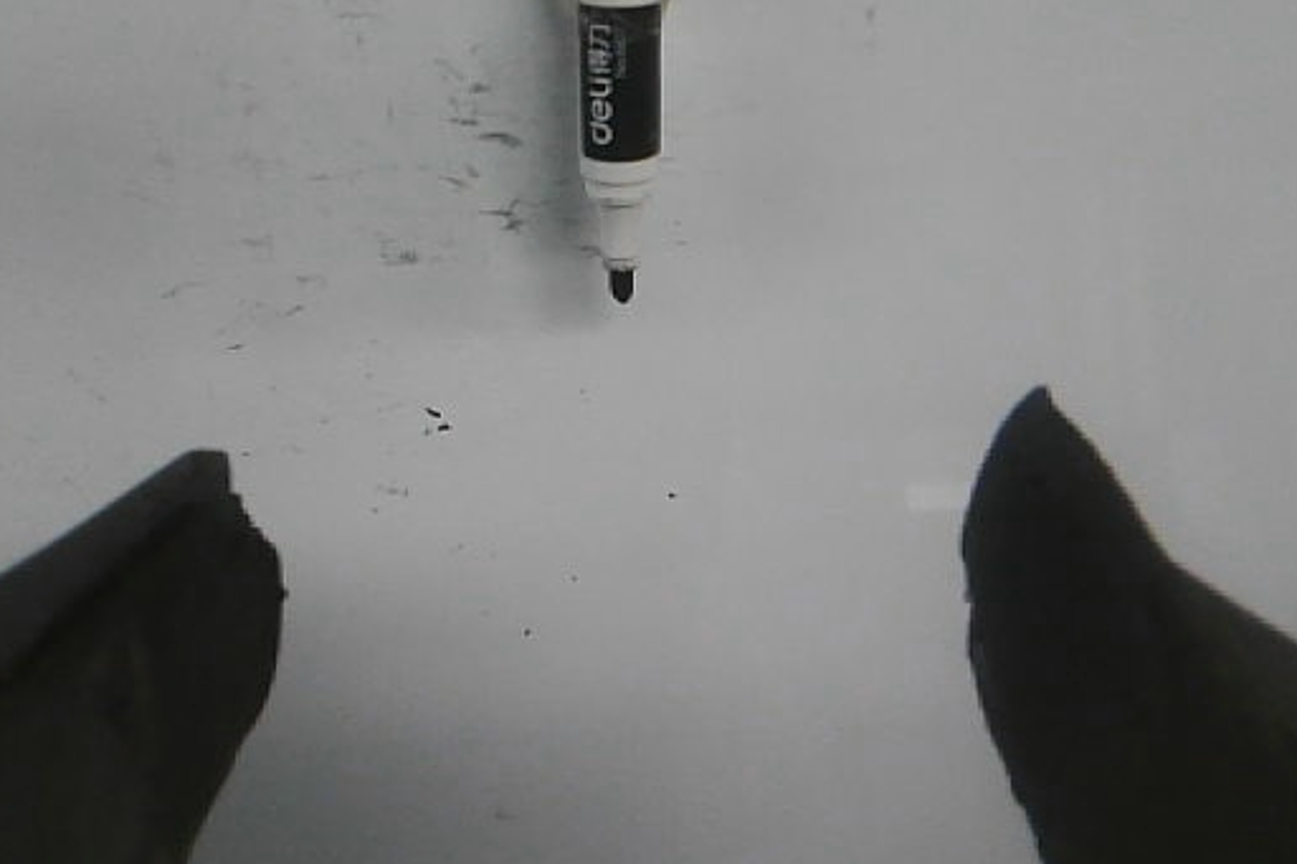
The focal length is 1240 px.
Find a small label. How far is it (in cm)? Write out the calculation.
Pixel: (616, 34)
Edge pixels: (619, 8), (619, 160)
Size in the image = 160 - 8 = 152 px
Real size ≈ 2.7 cm
Distance from the camera = focal length * real size / size in the image = 1240 * 2.7 / 152 = 22.0 cm
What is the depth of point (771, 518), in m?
0.28
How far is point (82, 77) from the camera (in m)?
0.24
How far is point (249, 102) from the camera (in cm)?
24.4
